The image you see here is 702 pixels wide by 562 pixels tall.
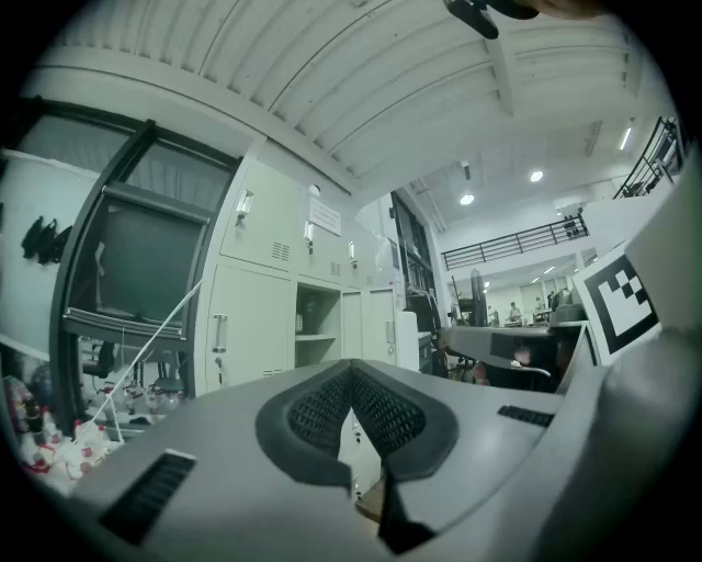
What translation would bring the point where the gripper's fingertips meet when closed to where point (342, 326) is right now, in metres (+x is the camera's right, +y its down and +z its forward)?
(-0.047, 0.179, 0.687)

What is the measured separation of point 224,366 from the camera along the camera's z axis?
0.385 meters

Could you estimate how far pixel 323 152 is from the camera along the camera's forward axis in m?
1.505

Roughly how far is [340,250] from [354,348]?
20.04 inches

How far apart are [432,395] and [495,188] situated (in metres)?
7.126

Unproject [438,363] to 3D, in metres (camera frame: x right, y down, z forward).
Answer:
(1.489, 1.444, 2.458)

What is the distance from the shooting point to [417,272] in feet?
13.892

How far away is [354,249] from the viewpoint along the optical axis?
3.258ft

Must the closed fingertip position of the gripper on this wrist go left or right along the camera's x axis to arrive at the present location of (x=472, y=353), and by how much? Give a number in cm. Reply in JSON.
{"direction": "right", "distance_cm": 8.8}

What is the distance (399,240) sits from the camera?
356.8cm

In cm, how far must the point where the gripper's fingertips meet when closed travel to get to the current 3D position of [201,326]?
50.2

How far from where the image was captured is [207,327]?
1.235ft

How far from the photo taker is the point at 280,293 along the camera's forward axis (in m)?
0.580

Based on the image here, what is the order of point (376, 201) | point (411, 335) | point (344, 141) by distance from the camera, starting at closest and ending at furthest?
1. point (411, 335)
2. point (344, 141)
3. point (376, 201)

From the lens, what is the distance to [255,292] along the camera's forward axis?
0.508 meters

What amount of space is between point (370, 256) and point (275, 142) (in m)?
1.382

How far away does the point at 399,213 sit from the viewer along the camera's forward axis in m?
4.367

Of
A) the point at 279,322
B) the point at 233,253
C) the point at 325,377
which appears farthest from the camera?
the point at 279,322

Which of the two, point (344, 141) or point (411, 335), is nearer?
point (411, 335)

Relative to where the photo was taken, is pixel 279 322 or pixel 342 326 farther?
pixel 342 326

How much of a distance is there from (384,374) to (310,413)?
4.3 centimetres

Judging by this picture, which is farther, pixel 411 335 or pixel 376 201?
pixel 376 201

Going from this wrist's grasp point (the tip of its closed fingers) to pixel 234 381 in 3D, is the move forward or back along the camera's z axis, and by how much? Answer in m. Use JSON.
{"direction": "forward", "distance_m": 0.283}

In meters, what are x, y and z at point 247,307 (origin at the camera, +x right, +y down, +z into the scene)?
(-0.332, 0.092, 0.479)

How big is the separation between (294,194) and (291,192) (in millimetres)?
19

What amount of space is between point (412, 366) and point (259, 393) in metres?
1.422

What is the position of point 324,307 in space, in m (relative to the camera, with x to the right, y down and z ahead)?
(-0.150, 0.161, 0.920)
